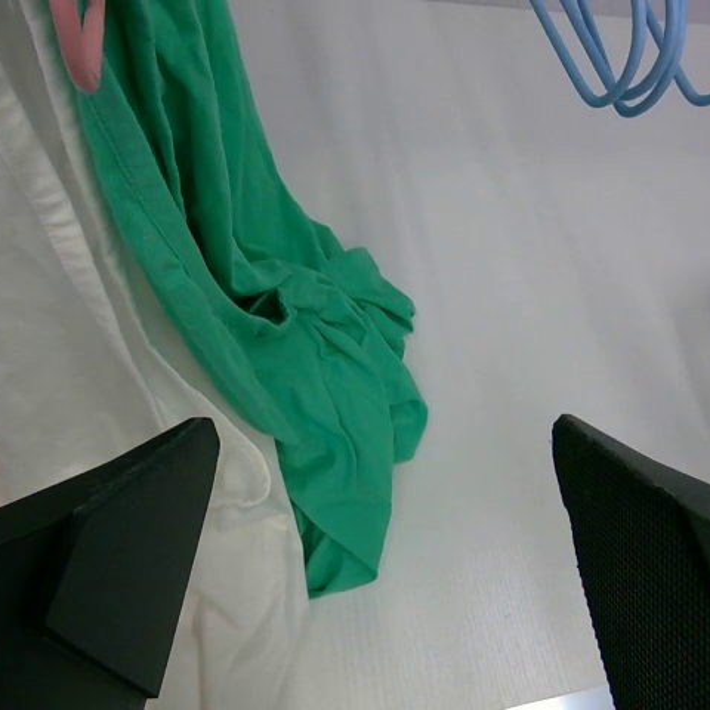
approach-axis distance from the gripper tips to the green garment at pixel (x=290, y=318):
0.143 m
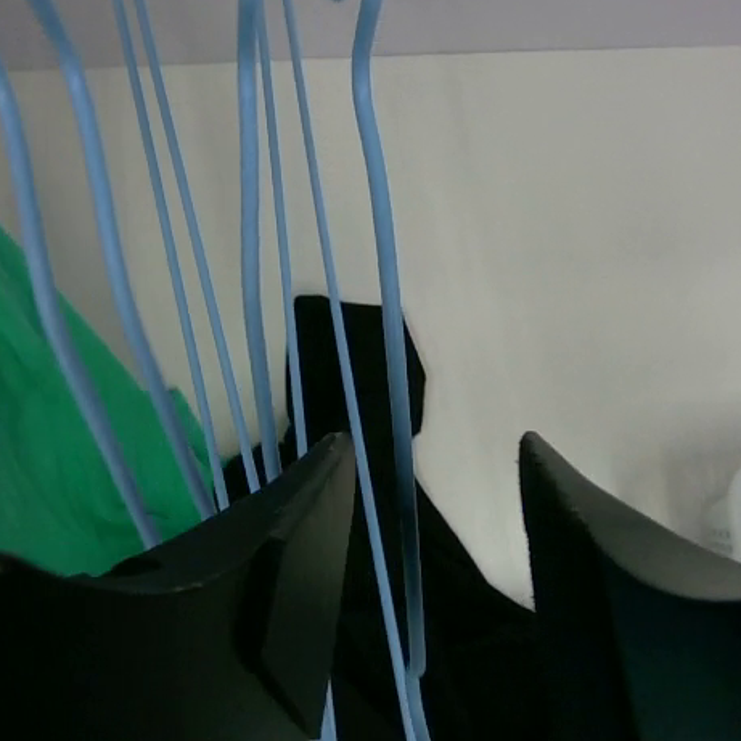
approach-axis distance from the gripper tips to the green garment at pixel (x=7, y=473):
0.073 m
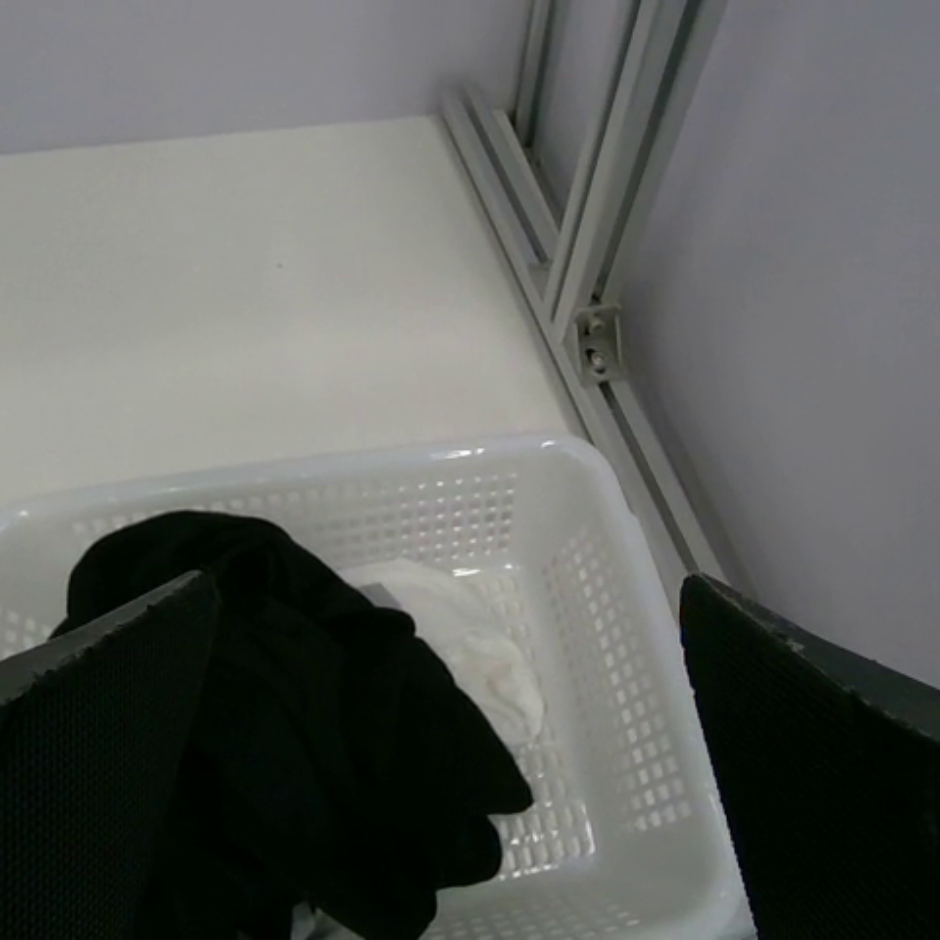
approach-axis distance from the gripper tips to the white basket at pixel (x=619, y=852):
0.026 m
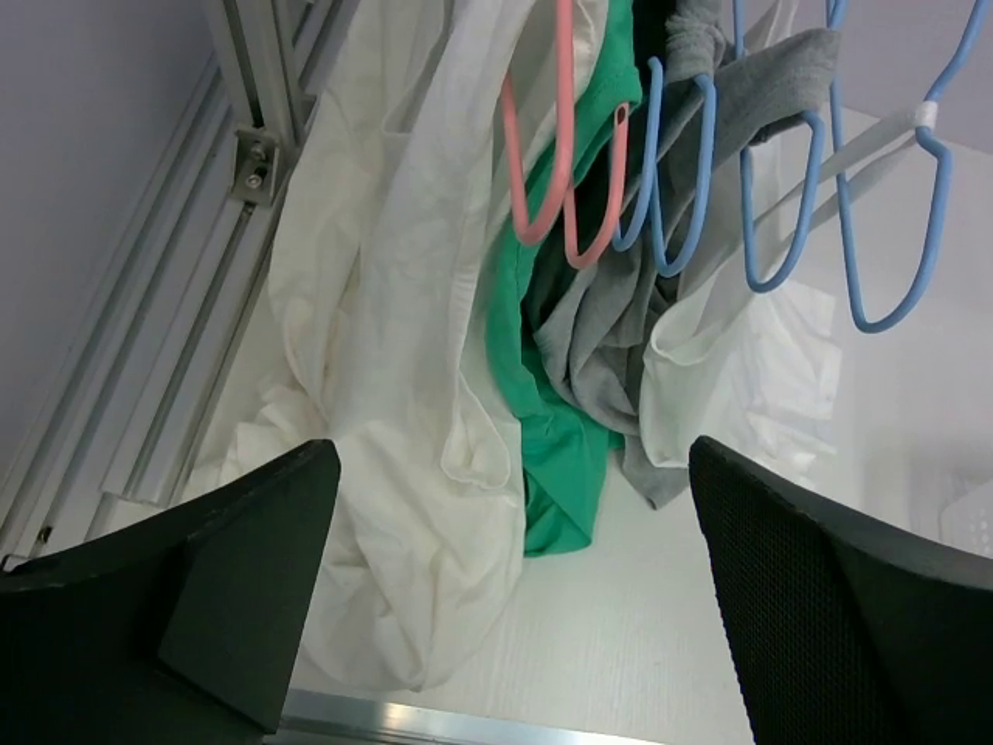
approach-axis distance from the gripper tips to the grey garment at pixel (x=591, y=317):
0.188 m
